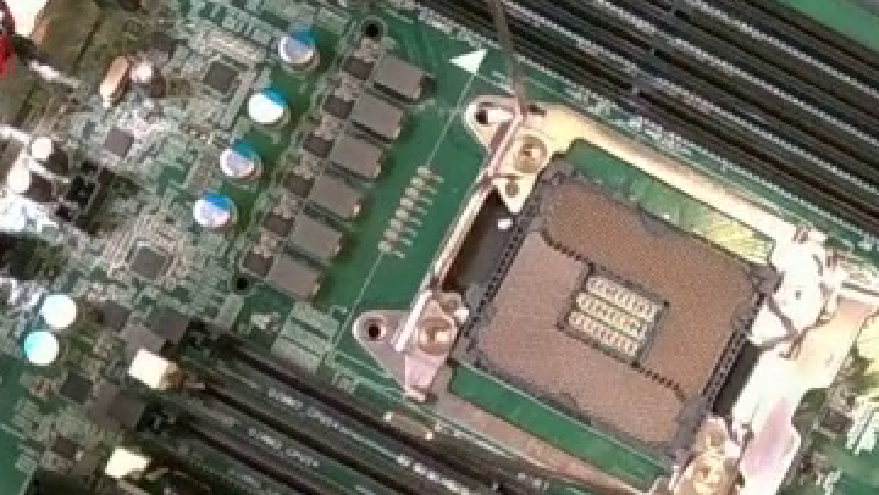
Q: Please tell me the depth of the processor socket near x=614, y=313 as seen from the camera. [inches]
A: 8.7
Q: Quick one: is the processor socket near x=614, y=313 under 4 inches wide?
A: yep
